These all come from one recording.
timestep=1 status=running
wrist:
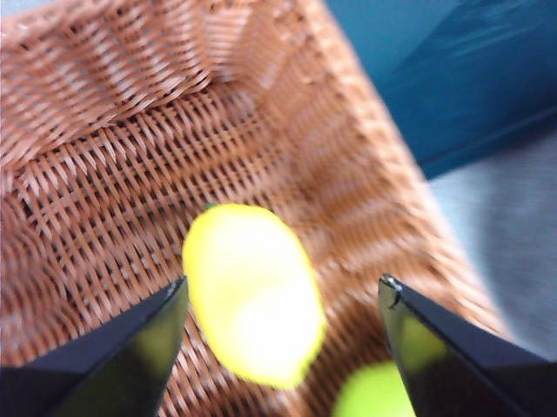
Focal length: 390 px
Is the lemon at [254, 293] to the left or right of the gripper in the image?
left

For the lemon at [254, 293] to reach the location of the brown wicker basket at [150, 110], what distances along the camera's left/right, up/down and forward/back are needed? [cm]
6.1 centimeters left / 8.6 centimeters up / 5.8 centimeters forward

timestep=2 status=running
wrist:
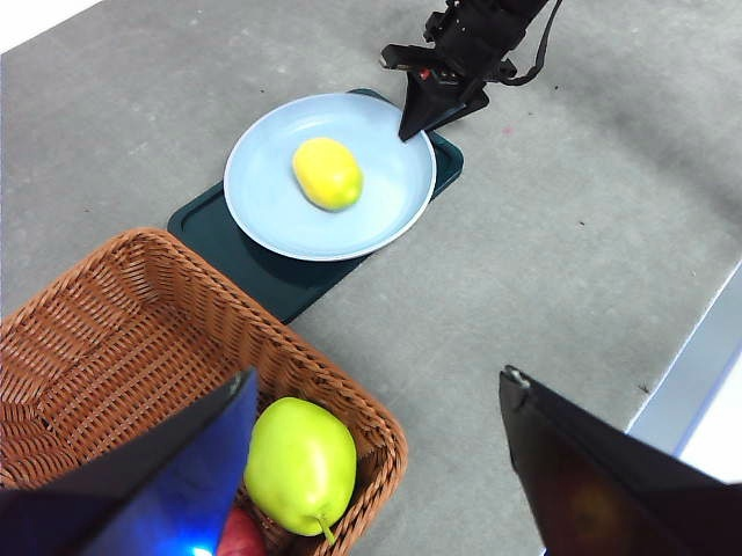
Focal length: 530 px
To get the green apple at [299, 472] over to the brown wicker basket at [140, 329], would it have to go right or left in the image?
left

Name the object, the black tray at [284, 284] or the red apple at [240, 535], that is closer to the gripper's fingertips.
the red apple

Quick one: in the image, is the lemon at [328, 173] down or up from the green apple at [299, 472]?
up

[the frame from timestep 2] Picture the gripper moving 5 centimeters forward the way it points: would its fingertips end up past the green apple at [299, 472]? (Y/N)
N

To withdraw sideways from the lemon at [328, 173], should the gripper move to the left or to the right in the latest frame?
right

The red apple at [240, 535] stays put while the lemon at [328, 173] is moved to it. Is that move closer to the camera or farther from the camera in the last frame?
closer

